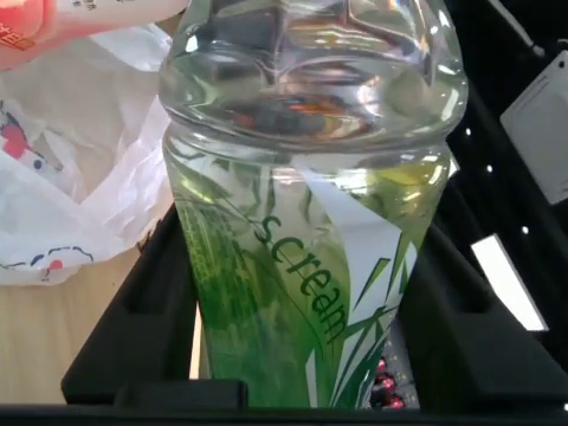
What depth would a depth sensor at the camera report for the surface at (38, 19)? (Unit: m) A rough figure will do.
About 0.22 m.
Estimate the camera's range to the surface at (49, 278). (Unit: m) A rough figure will do.
The camera is 0.23 m from the surface at (49, 278).
Quick one: how much further out is the surface at (85, 111) than the surface at (0, 56)? (Unit: m) A rough figure will do.
Something like 0.09 m.
